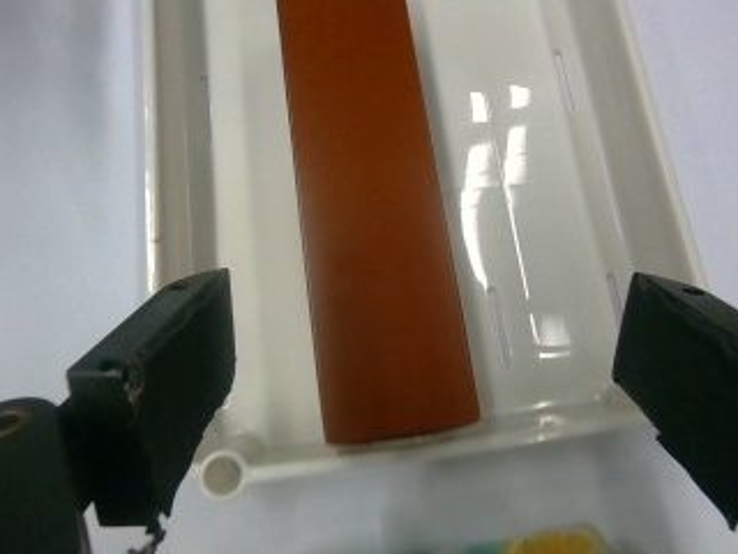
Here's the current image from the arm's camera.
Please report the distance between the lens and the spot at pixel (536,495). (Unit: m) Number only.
0.205
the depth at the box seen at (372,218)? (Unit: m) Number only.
0.167
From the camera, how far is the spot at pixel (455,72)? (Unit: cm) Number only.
24.3
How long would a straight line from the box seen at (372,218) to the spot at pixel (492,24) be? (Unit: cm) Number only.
14.9
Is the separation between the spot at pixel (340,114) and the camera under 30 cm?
yes
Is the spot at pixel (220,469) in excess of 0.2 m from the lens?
no
